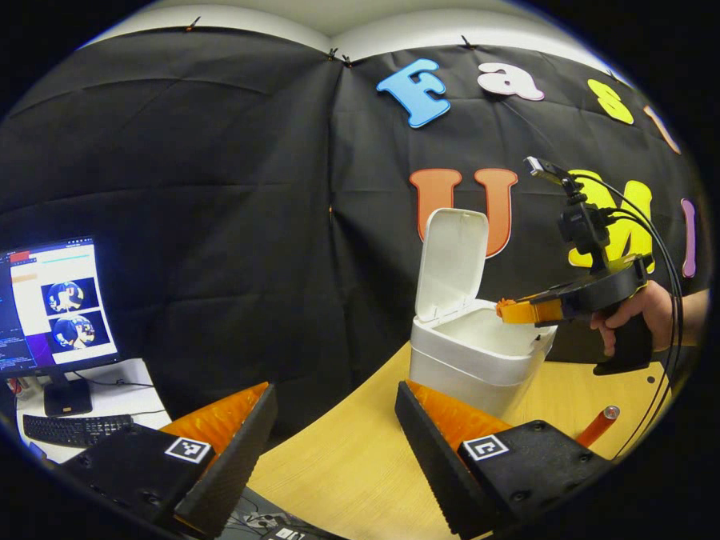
The distance from the camera to pixel (x=134, y=323) comes out to 47.5 cm.
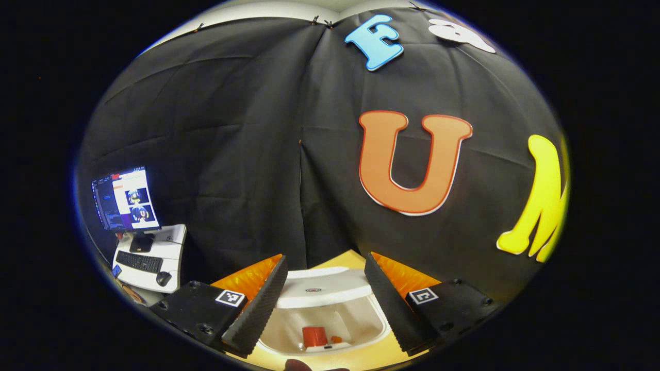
The distance from the camera to pixel (x=355, y=70) comes out to 41.2 cm.
